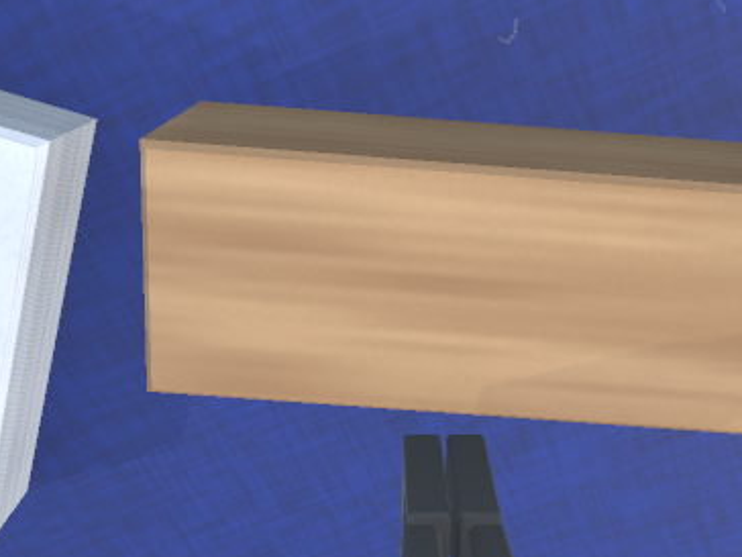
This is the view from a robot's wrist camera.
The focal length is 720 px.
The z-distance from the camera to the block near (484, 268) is 10.3 cm.
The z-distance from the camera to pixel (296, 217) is 10.1 cm.
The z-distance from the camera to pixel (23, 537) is 16.2 cm.
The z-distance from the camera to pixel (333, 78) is 13.0 cm.
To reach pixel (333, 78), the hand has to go left.
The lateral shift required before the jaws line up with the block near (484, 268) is 0.6 cm right.
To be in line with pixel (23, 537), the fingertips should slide 9.0 cm left.
